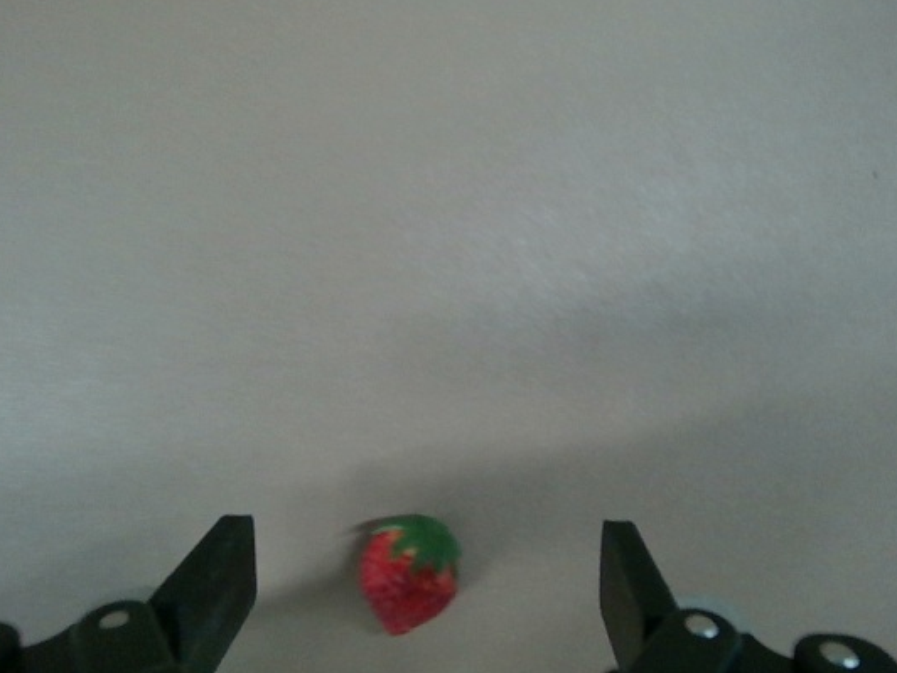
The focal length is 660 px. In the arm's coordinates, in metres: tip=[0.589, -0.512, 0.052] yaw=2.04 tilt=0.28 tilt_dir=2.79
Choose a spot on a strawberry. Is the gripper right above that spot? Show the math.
Strawberry: pixel (408, 572)
Spot straight below the gripper: (410, 531)
Offset right in the picture: about -0.001 m
Offset up in the picture: about -0.012 m
Picture right, in the arm's axes = (cos(yaw), sin(yaw)) = (cos(2.04), sin(2.04)) = (-0.452, 0.892)
Picture up, in the arm's axes = (-sin(yaw), cos(yaw)) = (-0.892, -0.452)
Move = offset right * picture right + offset up * picture up = -0.001 * (-0.452, 0.892) + (-0.012) * (-0.892, -0.452) = (0.011, 0.005) m
Target = tip + move = (0.589, -0.512) + (0.011, 0.005) = (0.600, -0.507) m
Length of the move = sqrt(0.011^2 + 0.005^2) = 0.012 m
Lined up (within 0.02 m)? 0.012 < 0.02, so yes
